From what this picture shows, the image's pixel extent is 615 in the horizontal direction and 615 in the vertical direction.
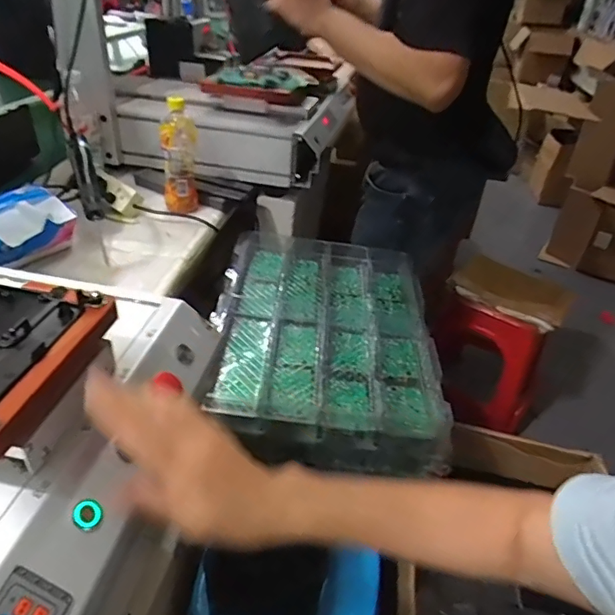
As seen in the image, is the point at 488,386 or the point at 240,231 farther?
the point at 488,386

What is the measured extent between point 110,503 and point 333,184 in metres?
1.347

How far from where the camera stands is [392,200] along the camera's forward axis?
1056 millimetres

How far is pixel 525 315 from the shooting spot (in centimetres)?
130.2

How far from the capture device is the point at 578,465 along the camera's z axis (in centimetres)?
104.7

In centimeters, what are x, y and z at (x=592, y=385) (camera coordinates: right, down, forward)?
(99.9, 27.3, 176.4)

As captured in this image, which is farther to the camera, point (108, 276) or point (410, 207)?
point (410, 207)

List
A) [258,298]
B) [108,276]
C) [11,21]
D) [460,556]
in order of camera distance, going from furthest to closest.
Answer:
[11,21] > [258,298] > [108,276] > [460,556]

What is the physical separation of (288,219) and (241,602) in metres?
0.729

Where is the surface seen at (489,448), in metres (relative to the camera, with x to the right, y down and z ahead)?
(0.389, 0.302, 1.079)

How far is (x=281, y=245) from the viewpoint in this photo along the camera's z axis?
3.444ft

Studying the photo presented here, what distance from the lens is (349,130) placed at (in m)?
1.408

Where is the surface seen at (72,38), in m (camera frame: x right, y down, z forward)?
(-0.431, -0.493, 0.921)

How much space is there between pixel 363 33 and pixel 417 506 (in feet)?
2.274

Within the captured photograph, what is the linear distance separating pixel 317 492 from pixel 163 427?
0.442ft

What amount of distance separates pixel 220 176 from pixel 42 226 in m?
0.387

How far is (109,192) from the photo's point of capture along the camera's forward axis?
970mm

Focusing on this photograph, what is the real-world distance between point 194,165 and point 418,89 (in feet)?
1.504

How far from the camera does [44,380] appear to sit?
35.0 cm

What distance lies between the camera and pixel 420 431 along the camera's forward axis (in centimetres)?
67.6

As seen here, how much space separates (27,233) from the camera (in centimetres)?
76.4

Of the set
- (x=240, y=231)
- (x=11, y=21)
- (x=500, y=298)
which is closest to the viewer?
(x=240, y=231)

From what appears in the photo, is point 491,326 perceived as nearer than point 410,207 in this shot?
No
